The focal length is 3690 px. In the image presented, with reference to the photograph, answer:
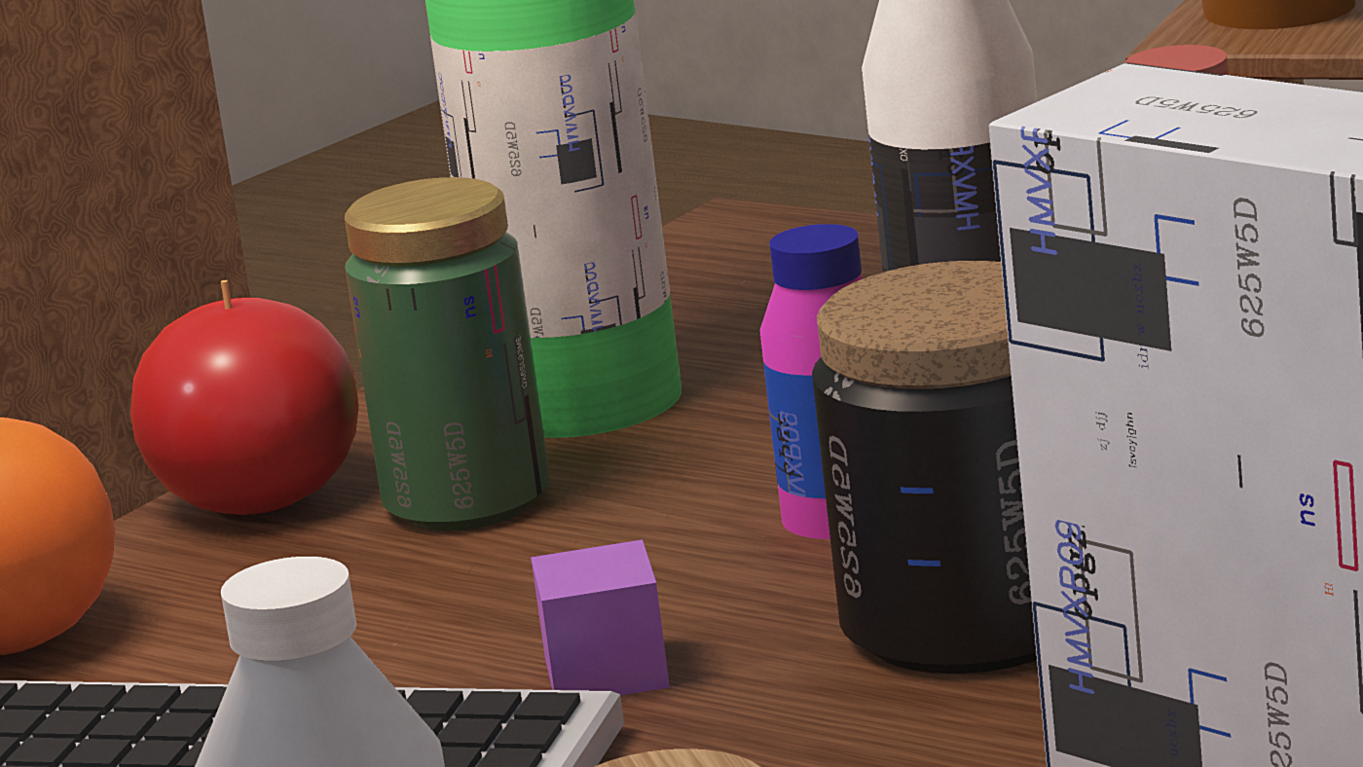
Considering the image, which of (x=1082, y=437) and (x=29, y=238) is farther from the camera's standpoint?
(x=29, y=238)

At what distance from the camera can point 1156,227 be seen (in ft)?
3.200

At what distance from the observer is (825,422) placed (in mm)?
1139

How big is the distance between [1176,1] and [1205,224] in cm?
331.9

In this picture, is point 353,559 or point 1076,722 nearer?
point 1076,722

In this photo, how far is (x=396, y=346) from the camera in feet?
4.187

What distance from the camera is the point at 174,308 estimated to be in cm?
180.8

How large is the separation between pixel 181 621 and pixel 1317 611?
1.433ft

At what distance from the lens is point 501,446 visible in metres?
1.291

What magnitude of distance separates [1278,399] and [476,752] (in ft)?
0.893

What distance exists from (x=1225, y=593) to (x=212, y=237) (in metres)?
0.915

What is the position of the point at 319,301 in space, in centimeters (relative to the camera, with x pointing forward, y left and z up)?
(426.0, 41.8, 9.5)

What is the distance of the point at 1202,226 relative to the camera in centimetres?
96.4

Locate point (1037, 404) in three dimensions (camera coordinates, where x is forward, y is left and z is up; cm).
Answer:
(102.7, -9.9, -0.6)

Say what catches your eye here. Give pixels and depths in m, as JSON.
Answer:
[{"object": "jar", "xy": [925, 469], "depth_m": 1.115}]

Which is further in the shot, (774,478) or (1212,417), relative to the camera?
(774,478)

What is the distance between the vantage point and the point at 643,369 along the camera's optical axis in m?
1.378

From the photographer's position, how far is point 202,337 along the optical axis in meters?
1.309
